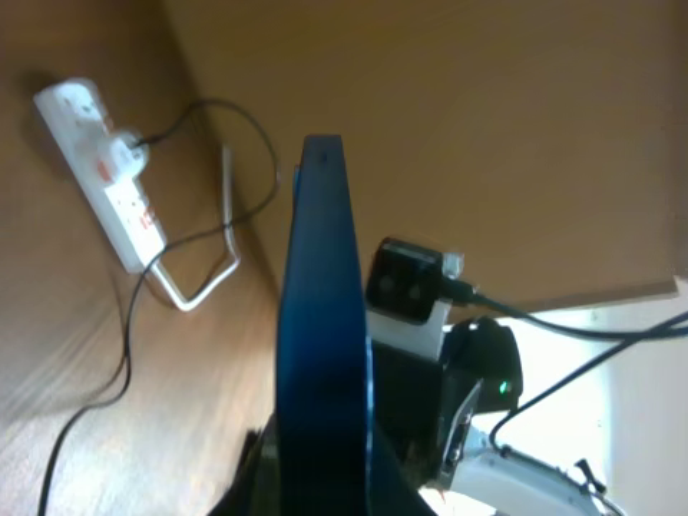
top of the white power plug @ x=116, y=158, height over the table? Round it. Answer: It reaches 6 centimeters.
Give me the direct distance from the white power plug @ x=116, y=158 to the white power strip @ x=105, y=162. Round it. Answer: Roughly 1 centimeter.
